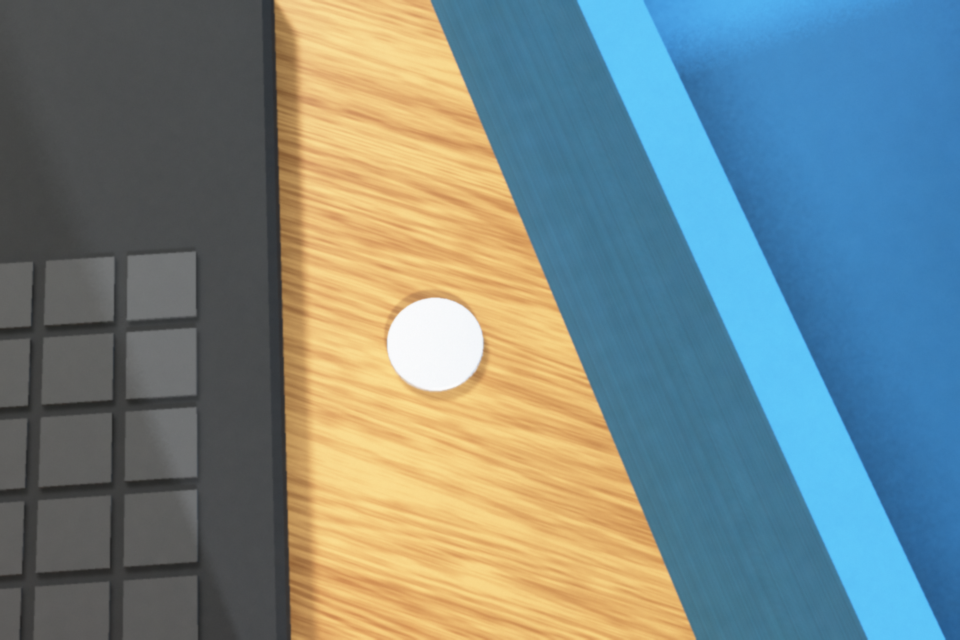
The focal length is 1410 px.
Input: what is distance of the coin to the camera
Measure in m. Reply in plain English.
Output: Close to 0.335 meters.
Input: How wide does the coin measure, in m? Reply in plain English.
Output: I'd estimate 0.023 meters.
